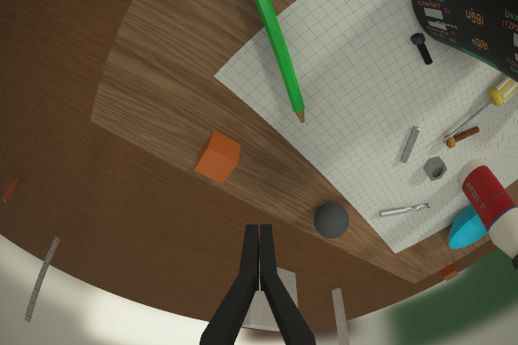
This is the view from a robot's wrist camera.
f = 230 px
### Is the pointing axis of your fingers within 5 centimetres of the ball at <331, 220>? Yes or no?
No

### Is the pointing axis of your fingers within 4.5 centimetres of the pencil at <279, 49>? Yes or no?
No

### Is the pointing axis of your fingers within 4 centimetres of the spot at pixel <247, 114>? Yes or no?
Yes

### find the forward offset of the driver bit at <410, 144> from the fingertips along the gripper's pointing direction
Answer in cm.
10.8 centimetres

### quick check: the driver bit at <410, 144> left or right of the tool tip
Right

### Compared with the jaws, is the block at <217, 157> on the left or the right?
Left

